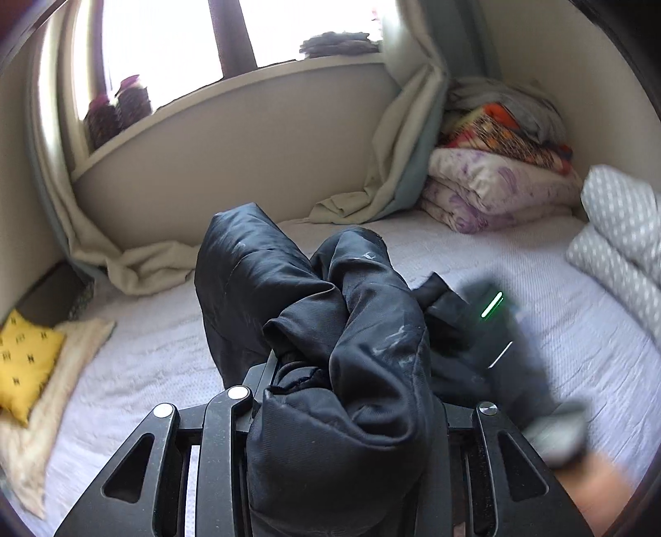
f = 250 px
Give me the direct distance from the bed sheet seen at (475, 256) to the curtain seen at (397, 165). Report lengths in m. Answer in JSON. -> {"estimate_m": 0.346}
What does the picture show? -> A gripper holds a bundled dark garment over a bed with a pale sheet, with folded bedding, a yellow cushion and a curtained window around it.
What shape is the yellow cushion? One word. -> Square
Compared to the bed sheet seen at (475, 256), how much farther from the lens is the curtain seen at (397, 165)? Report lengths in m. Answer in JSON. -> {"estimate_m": 0.174}
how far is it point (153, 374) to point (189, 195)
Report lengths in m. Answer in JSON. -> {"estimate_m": 0.620}
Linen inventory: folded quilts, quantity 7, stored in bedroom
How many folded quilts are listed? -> The inventory lists 7 folded quilts.
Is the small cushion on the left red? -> No, the cushion on the left is yellow with dark marks.
